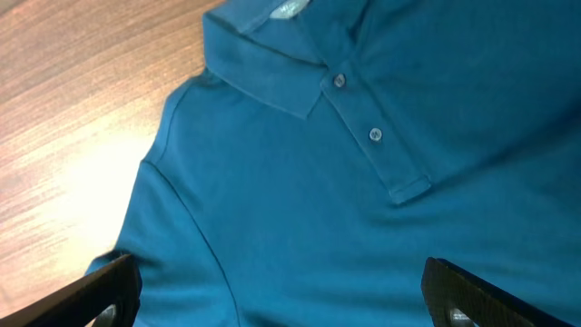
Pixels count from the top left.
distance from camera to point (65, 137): 35.0 centimeters
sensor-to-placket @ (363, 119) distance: 27.8 centimeters
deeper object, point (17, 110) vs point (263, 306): point (17, 110)
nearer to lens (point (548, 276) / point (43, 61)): point (548, 276)
